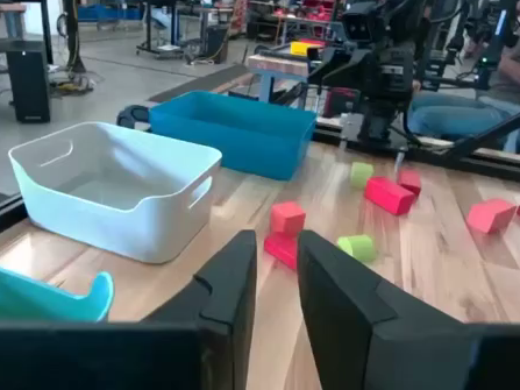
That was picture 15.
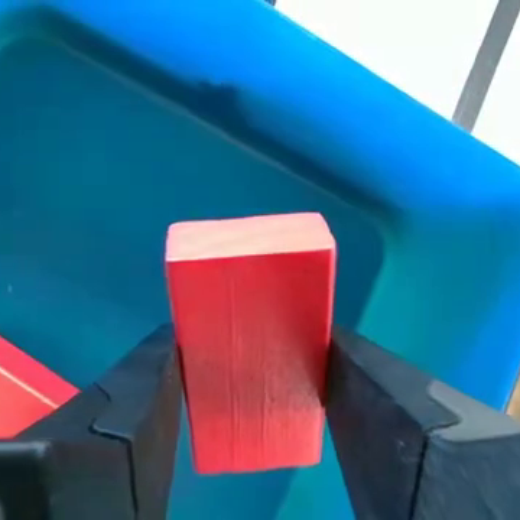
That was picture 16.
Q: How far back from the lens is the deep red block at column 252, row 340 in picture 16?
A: The camera is separated from the deep red block at column 252, row 340 in picture 16 by 0.09 meters.
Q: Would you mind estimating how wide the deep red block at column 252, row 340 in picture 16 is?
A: Width-wise, the deep red block at column 252, row 340 in picture 16 comes in at 0.03 meters.
